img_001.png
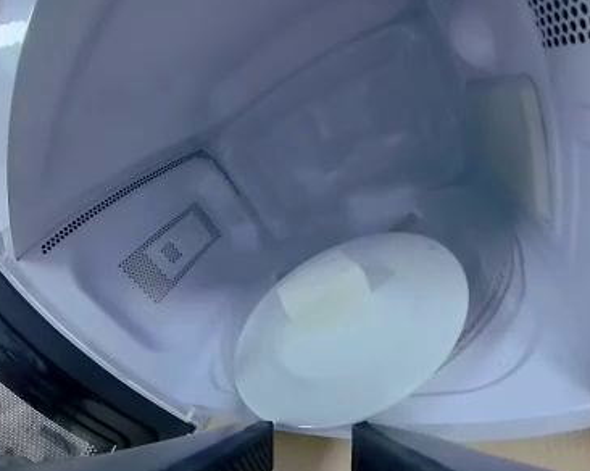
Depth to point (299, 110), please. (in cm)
about 27.7 cm
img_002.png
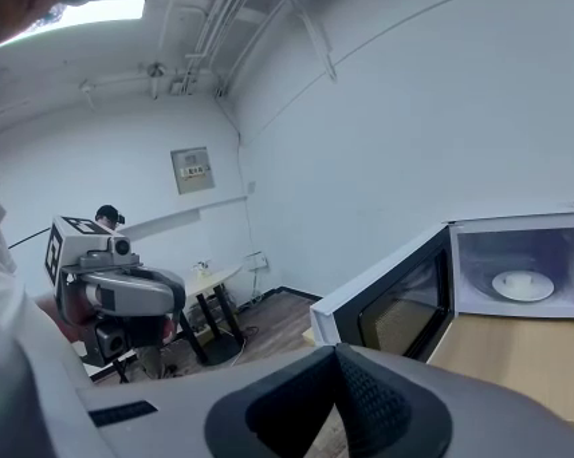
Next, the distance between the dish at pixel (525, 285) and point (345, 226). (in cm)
about 137.8 cm
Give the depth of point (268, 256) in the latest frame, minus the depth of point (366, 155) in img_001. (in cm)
259.4 cm
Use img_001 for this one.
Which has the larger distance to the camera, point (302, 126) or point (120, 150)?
point (302, 126)
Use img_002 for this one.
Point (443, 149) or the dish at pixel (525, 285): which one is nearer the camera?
the dish at pixel (525, 285)
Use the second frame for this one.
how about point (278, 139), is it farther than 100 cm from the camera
yes
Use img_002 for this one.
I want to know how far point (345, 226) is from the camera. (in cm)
about 162.1 cm
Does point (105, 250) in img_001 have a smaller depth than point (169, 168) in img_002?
yes
